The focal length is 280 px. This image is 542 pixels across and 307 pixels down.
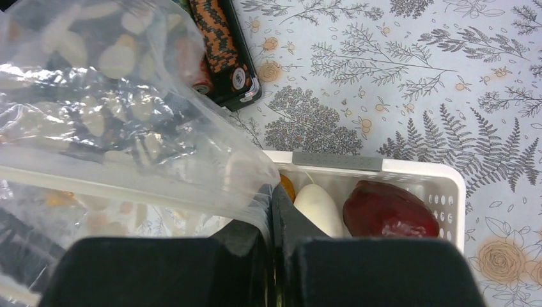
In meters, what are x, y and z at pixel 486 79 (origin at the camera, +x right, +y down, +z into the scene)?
(0.235, -0.085, 0.302)

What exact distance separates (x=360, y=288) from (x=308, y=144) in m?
0.314

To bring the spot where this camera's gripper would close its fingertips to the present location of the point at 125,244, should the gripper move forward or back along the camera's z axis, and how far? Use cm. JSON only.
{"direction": "back", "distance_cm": 11.6}

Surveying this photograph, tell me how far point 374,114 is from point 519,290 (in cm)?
22.7

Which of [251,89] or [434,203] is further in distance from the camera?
[251,89]

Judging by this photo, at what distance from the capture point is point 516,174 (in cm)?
28.4

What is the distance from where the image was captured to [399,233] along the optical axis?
0.779ft

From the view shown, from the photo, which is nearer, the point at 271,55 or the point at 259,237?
the point at 259,237

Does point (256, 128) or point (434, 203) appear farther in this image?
point (256, 128)

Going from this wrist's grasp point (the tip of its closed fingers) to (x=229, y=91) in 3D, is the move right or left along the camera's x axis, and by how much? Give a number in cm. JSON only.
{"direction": "left", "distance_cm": 5.7}

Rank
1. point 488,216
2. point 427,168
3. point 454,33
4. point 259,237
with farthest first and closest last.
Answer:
point 454,33 > point 488,216 > point 427,168 > point 259,237

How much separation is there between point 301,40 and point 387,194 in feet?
0.733

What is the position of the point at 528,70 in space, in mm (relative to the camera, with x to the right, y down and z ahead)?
(274, -93, 293)

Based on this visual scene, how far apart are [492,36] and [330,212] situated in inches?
10.58

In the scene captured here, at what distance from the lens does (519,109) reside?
0.954 feet

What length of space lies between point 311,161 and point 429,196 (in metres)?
0.125

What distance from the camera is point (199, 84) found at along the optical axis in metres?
0.342

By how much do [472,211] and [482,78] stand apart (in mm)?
146

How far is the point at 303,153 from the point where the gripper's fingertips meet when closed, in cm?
11.3

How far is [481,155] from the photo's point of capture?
29.4 centimetres

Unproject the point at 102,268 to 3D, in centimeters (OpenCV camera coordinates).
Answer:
(-2.0, 1.3, 3.1)

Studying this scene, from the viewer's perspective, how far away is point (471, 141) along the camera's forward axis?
0.978 feet

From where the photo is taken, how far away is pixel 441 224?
9.60 inches

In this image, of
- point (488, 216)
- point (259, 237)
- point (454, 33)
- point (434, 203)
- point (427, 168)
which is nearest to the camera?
point (259, 237)

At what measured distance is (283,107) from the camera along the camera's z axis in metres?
0.354

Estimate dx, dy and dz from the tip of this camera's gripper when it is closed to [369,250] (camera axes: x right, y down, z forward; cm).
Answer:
(1.2, -0.7, -11.7)

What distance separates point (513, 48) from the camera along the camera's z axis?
299mm
